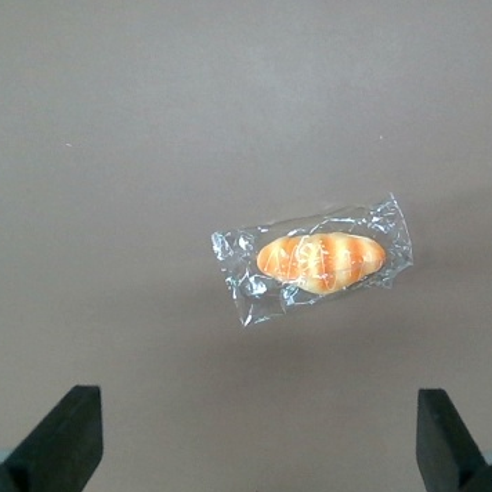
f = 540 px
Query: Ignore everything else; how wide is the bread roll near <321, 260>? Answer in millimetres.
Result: 64 mm
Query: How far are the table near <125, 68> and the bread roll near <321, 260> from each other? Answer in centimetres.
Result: 28.6 cm
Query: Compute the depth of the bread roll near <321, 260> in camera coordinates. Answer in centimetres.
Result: 55.1 cm
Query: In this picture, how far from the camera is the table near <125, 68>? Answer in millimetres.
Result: 559 mm
